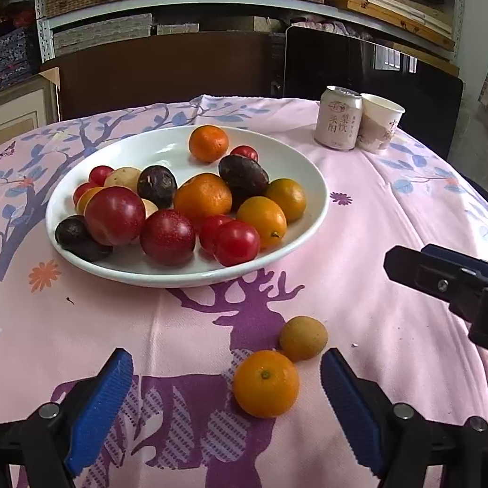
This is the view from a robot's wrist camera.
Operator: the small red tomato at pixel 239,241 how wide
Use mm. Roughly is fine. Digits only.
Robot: 27
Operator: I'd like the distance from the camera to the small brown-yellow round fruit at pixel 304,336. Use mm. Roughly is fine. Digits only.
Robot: 157
